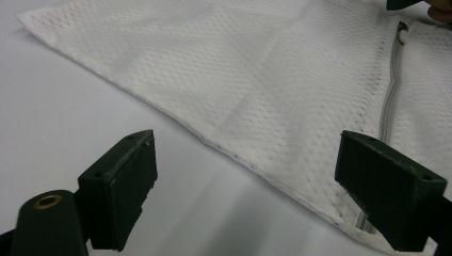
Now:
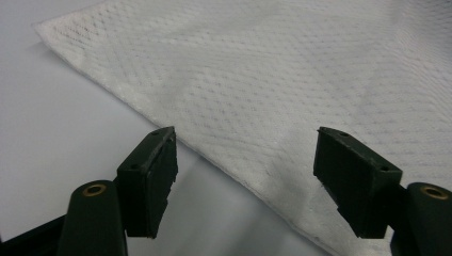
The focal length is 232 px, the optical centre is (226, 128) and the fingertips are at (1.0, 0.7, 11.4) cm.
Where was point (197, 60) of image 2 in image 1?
[147, 42]
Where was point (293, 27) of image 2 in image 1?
[222, 20]
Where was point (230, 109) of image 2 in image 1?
[169, 73]
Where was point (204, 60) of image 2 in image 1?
[152, 42]
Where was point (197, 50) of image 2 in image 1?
[148, 36]
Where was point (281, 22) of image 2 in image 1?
[214, 17]
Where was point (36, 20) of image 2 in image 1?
[18, 10]
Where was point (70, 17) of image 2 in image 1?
[46, 10]
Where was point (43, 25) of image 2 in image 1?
[23, 14]
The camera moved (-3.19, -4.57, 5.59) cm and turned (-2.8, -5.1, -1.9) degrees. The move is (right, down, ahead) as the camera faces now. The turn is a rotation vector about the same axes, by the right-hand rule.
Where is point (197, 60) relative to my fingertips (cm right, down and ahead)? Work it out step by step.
In image 1: (147, 42)
Lens distortion: small
With the camera's turn undone = (147, 42) rotated by (2.8, 5.1, 1.9) degrees = (171, 29)
Disparity in y = 29 - 60 = -31 px
Pixels from centre = 29 - 128 = -99 px
Depth = (focal length × move down - pixels from centre × move ahead) / disparity = (232 × (-4.57) - (-99) × 5.59) / (-31) = (-1060.24 - (-553.41)) / (-31) = -506.83 / (-31) = 16.3 cm
Right of the camera = (x - centre x) × depth / focal length = (197 - 226) × 16.3 / 232 = -2.0 cm
Down from the camera = (y - centre y) × depth / focal length = (60 - 128) × 16.3 / 232 = -4.8 cm
Offset = (right, down, depth) - fingertips = (-2.0, -4.8, 16.3) - (1.0, 0.7, 11.4) = (-3.0, -5.5, 4.9) cm
If I closed now, would that point be between the fingertips? no
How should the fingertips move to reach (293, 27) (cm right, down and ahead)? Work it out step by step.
In image 1: (222, 20)
Lens distortion: small
With the camera's turn undone = (222, 20) rotated by (2.8, 5.1, 1.9) degrees = (247, 6)
Disparity in x = 247 - 293 = -46 px
Pixels from centre = 247 - 226 = 21 px
Depth = (focal length × move right - pixels from centre × move ahead) / disparity = (232 × (-3.19) - 21 × 5.59) / (-46) = (-740.08 - 117.39) / (-46) = -857.47 / (-46) = 18.6 cm
Right of the camera ≈ 5.5 cm
Down from the camera ≈ -8.2 cm
Offset = (right, down, depth) - fingertips = (5.5, -8.2, 18.6) - (1.0, 0.7, 11.4) = (4.5, -8.9, 7.2) cm
If I closed now, would that point be between the fingertips? no
